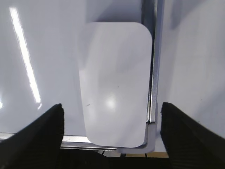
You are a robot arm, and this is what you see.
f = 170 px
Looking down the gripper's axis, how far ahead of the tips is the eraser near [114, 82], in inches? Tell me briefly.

The approach-axis offset between the TCP and the eraser near [114, 82] is 1.6 in.

